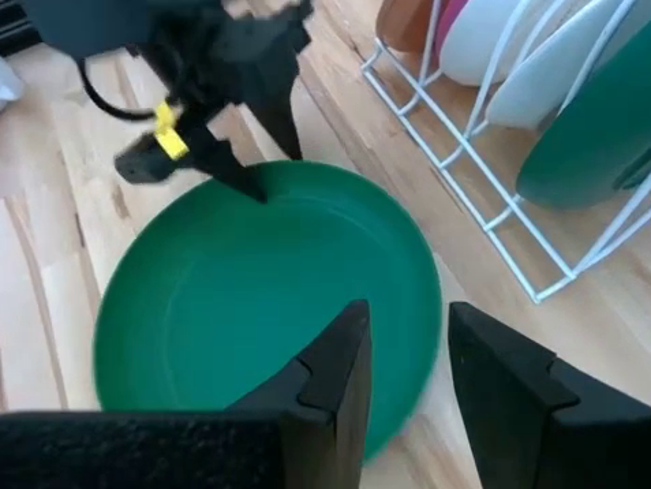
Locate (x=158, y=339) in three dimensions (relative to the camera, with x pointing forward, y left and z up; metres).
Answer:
(0.356, 0.127, -0.073)

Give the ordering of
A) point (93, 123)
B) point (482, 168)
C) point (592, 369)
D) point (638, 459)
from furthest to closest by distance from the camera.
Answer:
1. point (93, 123)
2. point (482, 168)
3. point (592, 369)
4. point (638, 459)

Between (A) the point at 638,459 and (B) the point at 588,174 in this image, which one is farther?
(B) the point at 588,174

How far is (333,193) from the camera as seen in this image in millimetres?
375

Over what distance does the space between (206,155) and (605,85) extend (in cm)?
25.1

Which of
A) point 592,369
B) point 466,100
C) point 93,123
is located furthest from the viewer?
point 93,123

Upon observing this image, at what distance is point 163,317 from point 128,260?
5.2cm

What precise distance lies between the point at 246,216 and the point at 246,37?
0.145 m

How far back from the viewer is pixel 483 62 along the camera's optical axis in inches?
12.67

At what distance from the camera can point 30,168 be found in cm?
48.0

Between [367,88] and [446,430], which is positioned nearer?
[446,430]

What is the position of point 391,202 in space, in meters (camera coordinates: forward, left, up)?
(0.348, -0.053, 0.033)

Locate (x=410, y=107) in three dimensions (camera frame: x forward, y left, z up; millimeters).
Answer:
(417, -82, 131)

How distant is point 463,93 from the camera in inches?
16.33

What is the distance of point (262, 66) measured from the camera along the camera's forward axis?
0.290m

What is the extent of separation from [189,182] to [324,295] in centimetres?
18.3

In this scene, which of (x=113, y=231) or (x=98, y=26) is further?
(x=113, y=231)

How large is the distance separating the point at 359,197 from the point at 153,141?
0.157 meters

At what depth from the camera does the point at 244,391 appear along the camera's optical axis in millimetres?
329

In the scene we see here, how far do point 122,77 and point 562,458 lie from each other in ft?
1.883

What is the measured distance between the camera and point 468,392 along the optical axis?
0.087 m

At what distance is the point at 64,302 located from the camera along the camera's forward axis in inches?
15.87

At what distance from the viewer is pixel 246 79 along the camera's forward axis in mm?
301
